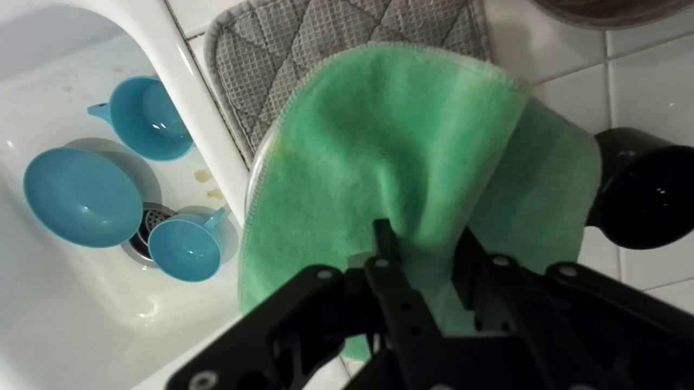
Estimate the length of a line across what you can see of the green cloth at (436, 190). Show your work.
Actual size: about 14.8 cm
Opposite edges: (263, 171), (589, 207)
Size in the image = sqrt((589 - 263)^2 + (207 - 171)^2) = 328 px
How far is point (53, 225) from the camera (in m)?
0.521
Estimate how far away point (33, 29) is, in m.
0.323
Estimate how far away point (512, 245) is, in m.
0.168
